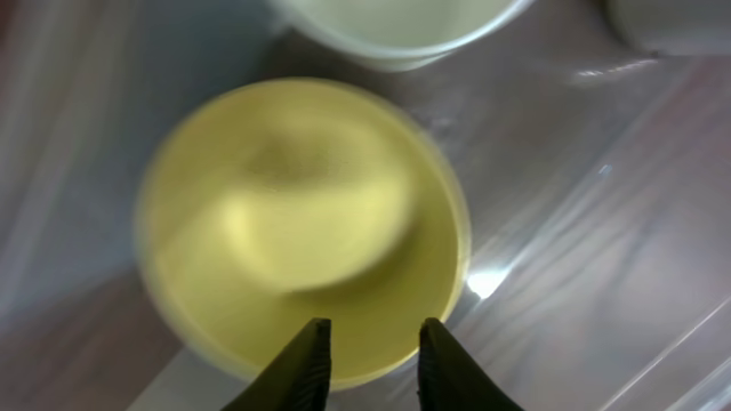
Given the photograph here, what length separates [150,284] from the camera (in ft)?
0.699

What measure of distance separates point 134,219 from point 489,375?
0.710ft

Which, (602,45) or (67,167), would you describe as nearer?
(602,45)

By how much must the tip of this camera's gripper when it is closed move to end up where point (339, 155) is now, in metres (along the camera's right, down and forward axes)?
(-0.012, -0.057, 0.079)

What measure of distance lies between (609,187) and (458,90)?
8.7 cm

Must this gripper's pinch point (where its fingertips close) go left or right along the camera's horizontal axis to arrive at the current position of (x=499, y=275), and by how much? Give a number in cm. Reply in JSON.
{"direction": "right", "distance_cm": 7.0}

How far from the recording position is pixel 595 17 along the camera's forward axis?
0.525 ft

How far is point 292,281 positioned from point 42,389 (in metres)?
0.195

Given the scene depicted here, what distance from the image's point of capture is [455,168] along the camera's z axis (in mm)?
181

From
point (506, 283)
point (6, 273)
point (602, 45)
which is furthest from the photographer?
point (6, 273)

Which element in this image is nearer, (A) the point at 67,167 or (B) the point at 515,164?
(B) the point at 515,164

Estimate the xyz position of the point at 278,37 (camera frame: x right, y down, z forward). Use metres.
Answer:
(-0.042, -0.080, 0.174)

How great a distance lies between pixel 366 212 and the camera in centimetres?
18.2

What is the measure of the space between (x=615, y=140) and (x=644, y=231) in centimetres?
4.9

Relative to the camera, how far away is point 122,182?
199mm

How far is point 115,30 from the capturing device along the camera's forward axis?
0.180 m

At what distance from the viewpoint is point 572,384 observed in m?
0.205

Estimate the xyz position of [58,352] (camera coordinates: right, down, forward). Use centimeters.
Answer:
(-19.4, 9.2, 23.0)

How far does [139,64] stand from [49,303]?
15.7 centimetres

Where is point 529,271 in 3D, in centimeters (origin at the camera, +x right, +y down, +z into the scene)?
(8.3, 3.4, 19.1)

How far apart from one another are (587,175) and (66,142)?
10.54 inches

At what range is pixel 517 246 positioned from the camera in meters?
0.188

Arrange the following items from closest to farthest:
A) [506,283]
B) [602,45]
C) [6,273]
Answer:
[602,45], [506,283], [6,273]

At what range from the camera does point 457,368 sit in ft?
0.219

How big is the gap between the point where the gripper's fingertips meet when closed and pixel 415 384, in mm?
140

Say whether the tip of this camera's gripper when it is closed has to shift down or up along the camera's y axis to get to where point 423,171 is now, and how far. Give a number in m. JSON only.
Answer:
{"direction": "up", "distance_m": 0.050}

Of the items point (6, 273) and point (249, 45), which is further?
point (6, 273)
